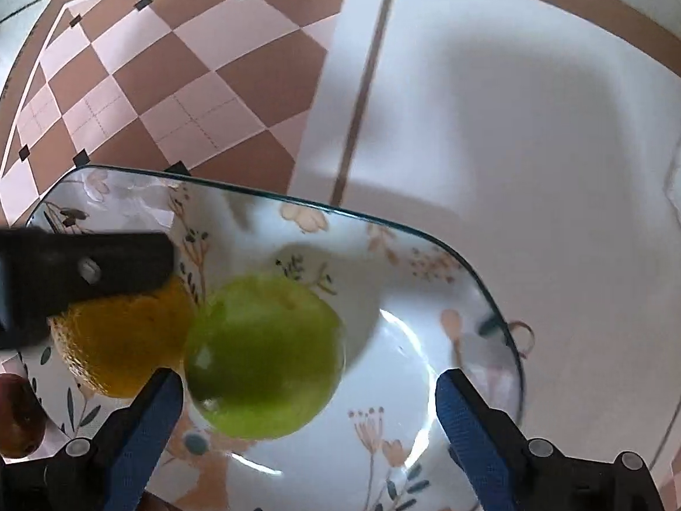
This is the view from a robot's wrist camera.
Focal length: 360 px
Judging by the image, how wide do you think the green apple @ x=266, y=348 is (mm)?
53 millimeters
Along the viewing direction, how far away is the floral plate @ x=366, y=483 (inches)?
5.7 inches
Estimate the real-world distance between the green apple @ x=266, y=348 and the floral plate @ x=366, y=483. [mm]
93 millimeters
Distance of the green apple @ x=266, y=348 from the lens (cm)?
10.4 centimeters
